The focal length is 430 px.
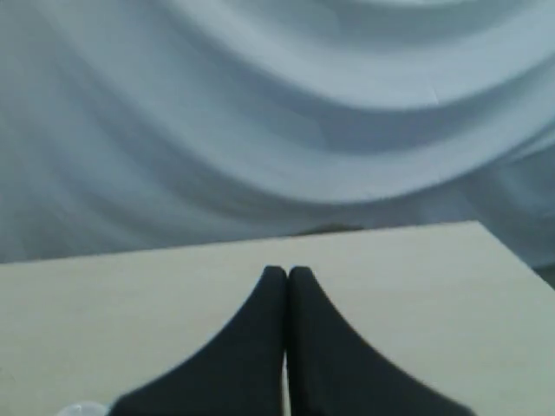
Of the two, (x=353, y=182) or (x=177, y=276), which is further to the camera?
(x=353, y=182)

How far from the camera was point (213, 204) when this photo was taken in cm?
117.7

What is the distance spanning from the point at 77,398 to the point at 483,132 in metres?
1.187

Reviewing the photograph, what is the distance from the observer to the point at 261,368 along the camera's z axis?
0.069m

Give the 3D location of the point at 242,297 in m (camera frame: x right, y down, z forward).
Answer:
(-0.045, 0.144, 0.571)

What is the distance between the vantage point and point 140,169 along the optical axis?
3.635 ft

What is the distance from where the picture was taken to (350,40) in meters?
1.064

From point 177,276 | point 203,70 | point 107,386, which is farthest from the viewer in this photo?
point 203,70

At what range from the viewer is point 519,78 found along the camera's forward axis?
1178mm

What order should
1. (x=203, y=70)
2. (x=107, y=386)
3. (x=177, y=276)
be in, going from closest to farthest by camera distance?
(x=107, y=386) < (x=177, y=276) < (x=203, y=70)

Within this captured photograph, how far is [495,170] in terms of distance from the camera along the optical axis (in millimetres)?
1298

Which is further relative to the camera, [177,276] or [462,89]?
[462,89]

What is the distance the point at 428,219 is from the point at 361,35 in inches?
23.97

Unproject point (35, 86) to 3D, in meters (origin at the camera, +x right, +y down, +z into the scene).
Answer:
(-0.553, -0.239, 0.992)

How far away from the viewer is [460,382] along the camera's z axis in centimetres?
45.0

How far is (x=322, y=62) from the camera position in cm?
107.1

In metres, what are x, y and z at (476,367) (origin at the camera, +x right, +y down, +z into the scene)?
(0.216, 0.191, 0.466)

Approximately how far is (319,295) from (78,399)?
445 mm

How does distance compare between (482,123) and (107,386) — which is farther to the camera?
(482,123)

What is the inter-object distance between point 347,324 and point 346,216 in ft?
3.941

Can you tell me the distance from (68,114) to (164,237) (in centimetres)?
39.3

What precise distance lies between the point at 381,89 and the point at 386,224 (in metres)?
0.420

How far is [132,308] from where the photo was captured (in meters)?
0.560
